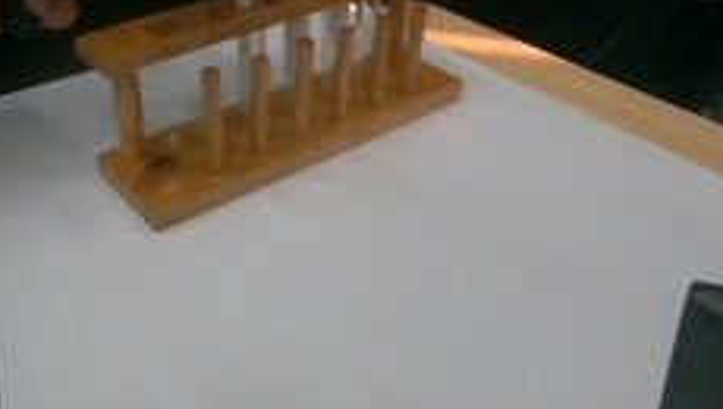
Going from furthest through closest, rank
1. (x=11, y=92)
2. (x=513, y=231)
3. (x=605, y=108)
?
(x=605, y=108), (x=11, y=92), (x=513, y=231)

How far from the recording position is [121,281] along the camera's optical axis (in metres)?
0.32

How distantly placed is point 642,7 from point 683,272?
4.244 ft

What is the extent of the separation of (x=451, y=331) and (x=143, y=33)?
21.4cm

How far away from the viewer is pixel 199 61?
510 millimetres

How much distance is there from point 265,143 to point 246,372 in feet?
0.51

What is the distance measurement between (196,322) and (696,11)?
156.9 cm

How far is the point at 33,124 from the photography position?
16.91 inches

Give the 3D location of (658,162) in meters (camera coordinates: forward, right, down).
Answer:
(0.443, 0.175, -0.024)

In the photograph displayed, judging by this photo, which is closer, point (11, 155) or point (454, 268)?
point (454, 268)

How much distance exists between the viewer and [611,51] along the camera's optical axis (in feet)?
5.15

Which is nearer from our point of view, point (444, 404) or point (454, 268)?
point (444, 404)

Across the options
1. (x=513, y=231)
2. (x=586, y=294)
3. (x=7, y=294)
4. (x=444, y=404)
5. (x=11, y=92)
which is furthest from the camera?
(x=11, y=92)

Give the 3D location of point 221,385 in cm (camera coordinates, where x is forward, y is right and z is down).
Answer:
(27.6, -5.8, 7.5)

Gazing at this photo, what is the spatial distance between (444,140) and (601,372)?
0.19m

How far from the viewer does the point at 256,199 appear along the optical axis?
381mm

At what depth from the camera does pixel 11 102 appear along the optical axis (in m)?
0.45

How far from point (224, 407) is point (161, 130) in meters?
0.20

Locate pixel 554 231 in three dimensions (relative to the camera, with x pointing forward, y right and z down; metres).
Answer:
(0.380, 0.100, 0.015)

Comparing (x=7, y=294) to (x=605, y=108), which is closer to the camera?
(x=7, y=294)

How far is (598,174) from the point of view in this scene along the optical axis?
16.85 inches

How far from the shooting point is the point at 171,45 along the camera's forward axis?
0.34m

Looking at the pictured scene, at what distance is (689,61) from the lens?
1.66m
